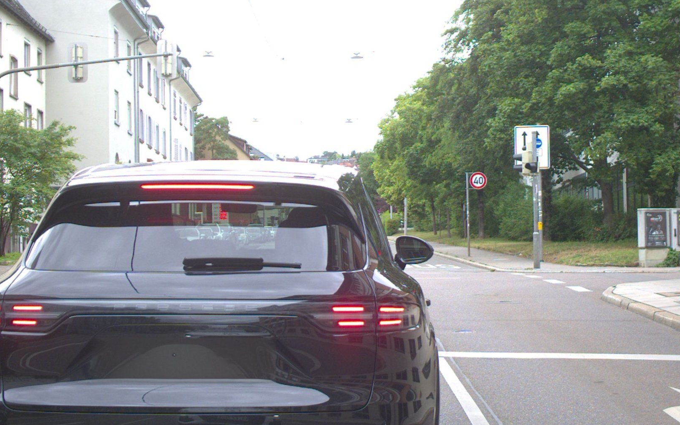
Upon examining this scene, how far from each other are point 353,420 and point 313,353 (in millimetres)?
319

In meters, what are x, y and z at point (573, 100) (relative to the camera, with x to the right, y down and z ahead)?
(6.66, -3.17, 40.99)

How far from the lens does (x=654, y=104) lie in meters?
43.8

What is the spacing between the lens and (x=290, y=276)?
17.6ft

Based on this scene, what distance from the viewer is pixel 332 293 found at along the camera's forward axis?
541cm

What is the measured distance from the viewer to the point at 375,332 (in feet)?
17.9

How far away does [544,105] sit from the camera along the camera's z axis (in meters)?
43.1

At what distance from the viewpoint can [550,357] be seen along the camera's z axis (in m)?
14.0

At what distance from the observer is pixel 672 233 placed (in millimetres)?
36444

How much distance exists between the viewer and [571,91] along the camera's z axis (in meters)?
41.7

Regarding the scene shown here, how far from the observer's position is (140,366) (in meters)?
5.28

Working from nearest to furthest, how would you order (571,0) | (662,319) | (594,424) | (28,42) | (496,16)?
(594,424) < (662,319) < (571,0) < (496,16) < (28,42)

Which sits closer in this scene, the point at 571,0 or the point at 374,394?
the point at 374,394

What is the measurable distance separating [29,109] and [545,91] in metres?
20.9

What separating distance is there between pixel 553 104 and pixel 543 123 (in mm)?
1197

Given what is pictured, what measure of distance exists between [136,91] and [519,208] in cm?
2021

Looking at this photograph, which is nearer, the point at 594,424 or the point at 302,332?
the point at 302,332

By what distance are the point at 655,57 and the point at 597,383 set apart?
29142mm

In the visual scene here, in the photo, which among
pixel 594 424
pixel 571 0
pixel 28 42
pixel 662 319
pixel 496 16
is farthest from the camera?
pixel 28 42

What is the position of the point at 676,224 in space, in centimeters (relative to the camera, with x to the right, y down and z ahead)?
(853, 30, 3646)

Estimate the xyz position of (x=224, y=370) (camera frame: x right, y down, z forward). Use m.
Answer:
(-0.43, 0.59, 5.36)

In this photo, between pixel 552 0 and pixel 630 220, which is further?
pixel 630 220

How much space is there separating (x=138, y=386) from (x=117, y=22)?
64.9 metres
